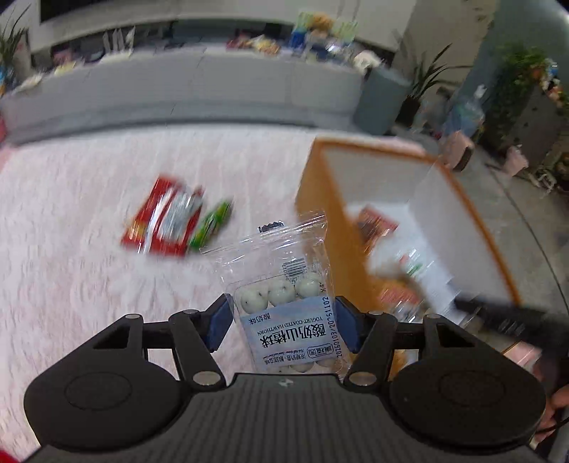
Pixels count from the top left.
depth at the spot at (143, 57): 1.027 m
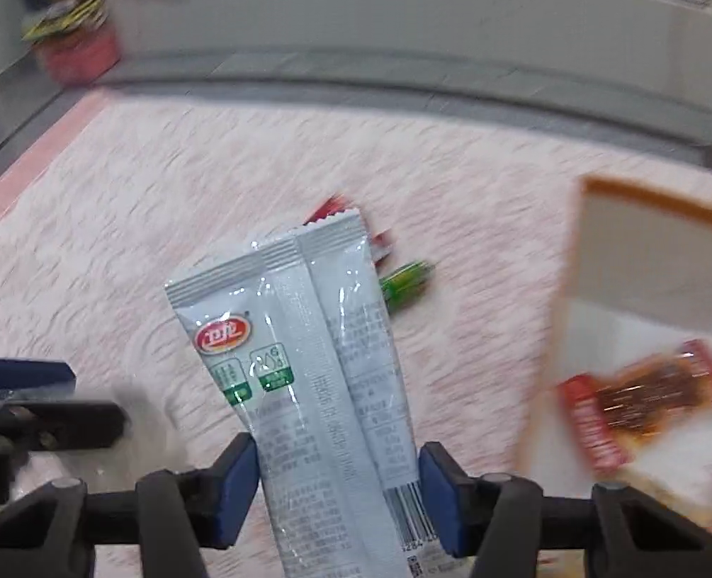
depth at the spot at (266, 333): 0.117 m
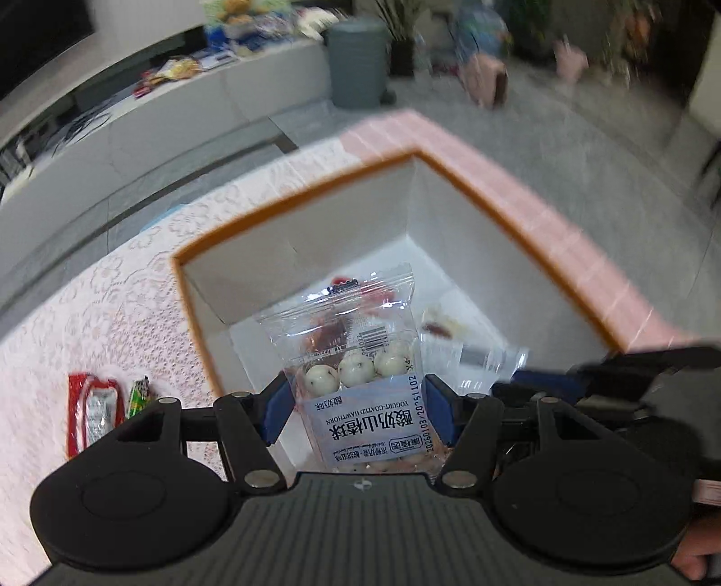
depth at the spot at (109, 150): 0.960 m
